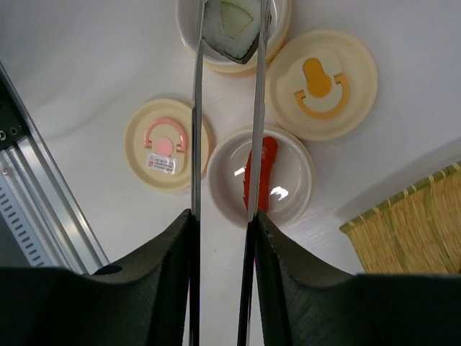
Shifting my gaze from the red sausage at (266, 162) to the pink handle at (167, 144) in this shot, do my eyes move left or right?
left
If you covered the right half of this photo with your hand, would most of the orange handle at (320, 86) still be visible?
no
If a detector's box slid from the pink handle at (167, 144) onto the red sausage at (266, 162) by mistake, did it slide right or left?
right
